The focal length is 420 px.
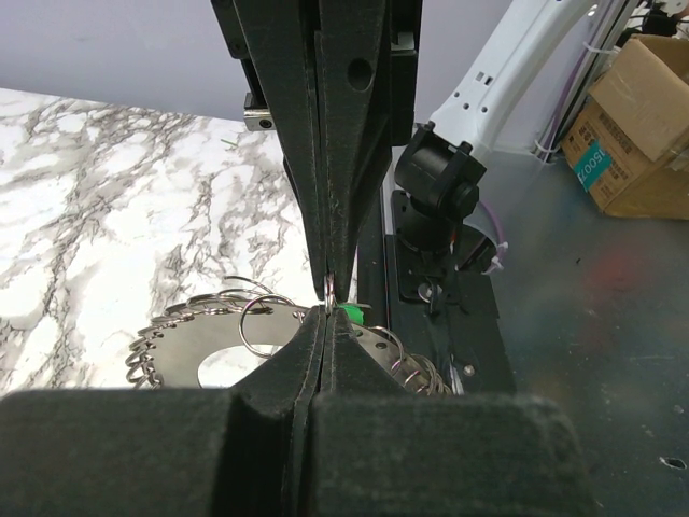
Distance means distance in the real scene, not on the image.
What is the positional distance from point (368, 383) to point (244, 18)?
0.373 feet

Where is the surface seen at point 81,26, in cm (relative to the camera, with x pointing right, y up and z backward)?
(-40.8, 36.3, -63.9)

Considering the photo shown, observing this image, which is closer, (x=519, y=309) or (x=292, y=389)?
(x=292, y=389)

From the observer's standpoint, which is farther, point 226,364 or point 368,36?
point 226,364

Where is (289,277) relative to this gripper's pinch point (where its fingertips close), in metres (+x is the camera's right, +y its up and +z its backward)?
(-0.059, 0.003, -0.327)

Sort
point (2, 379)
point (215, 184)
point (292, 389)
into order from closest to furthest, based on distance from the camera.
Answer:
point (292, 389)
point (2, 379)
point (215, 184)

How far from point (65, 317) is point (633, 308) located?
0.635 m

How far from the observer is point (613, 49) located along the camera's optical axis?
24.46 inches

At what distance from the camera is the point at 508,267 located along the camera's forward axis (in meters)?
0.535

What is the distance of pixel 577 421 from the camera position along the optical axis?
15.76 inches

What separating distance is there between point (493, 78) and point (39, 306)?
1.605ft

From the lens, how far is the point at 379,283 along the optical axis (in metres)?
0.492

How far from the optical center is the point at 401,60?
0.522 feet

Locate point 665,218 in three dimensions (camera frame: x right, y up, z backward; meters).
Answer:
(0.503, 0.072, -0.658)

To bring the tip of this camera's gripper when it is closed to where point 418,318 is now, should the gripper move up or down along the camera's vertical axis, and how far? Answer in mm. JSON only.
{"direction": "down", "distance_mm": 41}

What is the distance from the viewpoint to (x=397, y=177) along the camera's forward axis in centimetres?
46.1

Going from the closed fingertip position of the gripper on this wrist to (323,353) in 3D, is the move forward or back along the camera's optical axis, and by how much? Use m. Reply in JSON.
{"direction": "back", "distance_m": 0.049}

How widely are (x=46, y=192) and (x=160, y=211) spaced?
14.2cm

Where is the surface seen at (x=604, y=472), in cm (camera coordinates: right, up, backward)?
(22.8, -18.5, -37.0)

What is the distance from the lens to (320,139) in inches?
5.63

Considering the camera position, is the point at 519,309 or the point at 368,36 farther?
the point at 519,309

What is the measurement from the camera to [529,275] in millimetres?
531

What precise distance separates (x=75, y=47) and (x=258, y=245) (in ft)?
1.589

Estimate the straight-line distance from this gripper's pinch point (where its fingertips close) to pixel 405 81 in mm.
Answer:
98

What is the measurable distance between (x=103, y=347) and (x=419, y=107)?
1.967ft

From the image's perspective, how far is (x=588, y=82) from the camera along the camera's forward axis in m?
0.650

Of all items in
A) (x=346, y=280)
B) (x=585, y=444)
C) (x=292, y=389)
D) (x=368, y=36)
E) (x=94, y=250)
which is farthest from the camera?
(x=94, y=250)
